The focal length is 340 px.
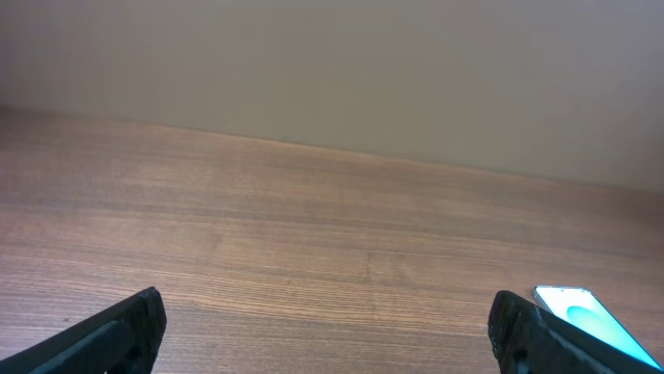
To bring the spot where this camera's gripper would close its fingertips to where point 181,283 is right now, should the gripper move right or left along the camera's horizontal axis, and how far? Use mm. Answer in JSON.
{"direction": "left", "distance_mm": 138}

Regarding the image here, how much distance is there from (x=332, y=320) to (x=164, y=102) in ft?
1.57

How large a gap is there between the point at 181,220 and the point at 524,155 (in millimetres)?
609

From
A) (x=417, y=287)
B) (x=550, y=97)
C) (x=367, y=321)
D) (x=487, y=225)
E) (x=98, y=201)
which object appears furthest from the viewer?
(x=550, y=97)

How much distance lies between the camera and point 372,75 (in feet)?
1.83

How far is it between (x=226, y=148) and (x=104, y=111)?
9.12 inches

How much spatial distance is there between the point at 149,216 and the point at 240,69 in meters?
0.29

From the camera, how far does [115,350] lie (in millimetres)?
73

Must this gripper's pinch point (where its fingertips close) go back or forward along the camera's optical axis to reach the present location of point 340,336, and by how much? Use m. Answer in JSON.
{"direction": "forward", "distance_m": 0.190}

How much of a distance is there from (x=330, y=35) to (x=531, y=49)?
1.077 feet

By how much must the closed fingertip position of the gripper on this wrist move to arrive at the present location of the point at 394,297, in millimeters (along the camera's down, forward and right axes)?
(75, 237, 62)

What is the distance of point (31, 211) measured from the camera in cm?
35.6

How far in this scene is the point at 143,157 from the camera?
1.606 ft

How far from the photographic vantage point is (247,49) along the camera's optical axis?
0.53 metres

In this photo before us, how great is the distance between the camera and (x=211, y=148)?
55.0 cm

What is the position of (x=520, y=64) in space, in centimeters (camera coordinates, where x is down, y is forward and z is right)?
(-20.4, 55.4, 31.2)

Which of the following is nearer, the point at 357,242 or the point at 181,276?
the point at 181,276

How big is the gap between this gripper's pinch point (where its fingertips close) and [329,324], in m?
0.22

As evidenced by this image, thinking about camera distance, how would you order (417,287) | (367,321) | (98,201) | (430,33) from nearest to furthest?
(367,321)
(417,287)
(98,201)
(430,33)

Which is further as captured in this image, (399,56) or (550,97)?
(550,97)

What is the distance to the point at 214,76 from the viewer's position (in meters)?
0.55

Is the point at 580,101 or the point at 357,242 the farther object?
the point at 580,101

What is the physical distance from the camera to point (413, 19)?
0.52 meters

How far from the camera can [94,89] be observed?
0.56 metres

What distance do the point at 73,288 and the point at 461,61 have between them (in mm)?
586

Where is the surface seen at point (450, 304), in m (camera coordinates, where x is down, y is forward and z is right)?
(0.117, 0.336, 0.118)

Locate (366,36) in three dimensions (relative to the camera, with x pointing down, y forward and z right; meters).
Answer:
(-0.237, 0.527, 0.054)
